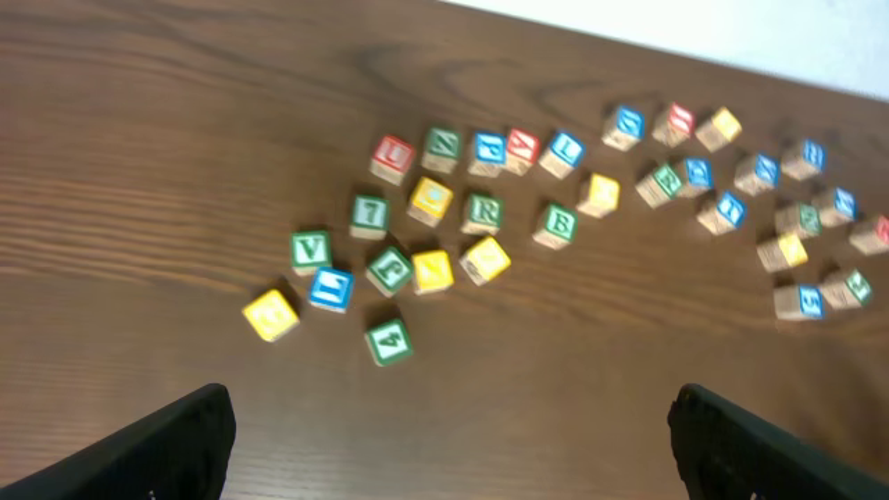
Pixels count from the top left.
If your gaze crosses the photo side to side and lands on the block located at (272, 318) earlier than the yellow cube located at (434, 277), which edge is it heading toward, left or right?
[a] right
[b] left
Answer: a
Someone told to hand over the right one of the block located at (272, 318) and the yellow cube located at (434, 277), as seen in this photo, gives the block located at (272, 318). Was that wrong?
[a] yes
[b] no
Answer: a
